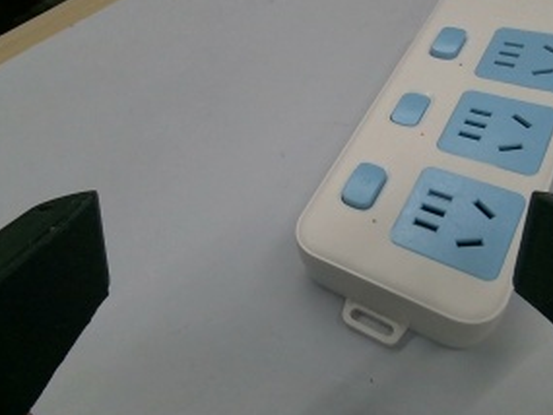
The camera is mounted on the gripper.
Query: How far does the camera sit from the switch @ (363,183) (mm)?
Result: Around 150 mm.
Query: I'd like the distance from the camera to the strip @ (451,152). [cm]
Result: I'd say 15.2 cm.
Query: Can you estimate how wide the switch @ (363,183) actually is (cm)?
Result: The switch @ (363,183): about 1.2 cm.
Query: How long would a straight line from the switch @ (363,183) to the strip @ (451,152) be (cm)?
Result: Somewhere around 3.4 cm.
